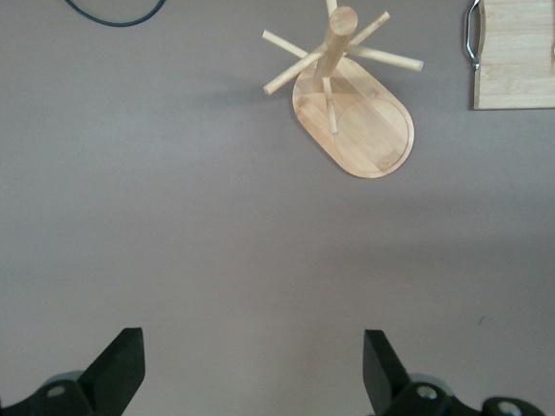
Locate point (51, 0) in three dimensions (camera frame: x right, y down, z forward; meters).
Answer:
(-0.366, -0.336, 0.601)

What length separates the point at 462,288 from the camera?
0.639 meters

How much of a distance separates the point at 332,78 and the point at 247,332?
0.456 m

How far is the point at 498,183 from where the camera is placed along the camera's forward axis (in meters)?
0.614

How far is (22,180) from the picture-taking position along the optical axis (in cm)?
64.0

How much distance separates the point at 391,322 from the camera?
651 millimetres

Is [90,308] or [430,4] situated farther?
[90,308]

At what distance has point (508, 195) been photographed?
616 mm

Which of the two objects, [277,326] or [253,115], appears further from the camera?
[277,326]

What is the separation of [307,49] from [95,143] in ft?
1.264

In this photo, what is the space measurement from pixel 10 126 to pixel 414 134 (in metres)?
0.679

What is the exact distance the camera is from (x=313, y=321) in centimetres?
65.5

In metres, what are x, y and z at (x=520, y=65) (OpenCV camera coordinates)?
(0.375, -0.219, 0.573)

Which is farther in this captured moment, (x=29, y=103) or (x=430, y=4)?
(x=29, y=103)

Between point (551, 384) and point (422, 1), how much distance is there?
691mm

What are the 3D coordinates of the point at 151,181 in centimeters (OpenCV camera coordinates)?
(-21.4, -4.5, 63.3)

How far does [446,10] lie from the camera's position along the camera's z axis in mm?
582

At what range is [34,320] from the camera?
2.208ft

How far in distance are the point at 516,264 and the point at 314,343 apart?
37.2 cm

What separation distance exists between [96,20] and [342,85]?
41.2cm

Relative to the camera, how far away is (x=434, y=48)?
59.1cm
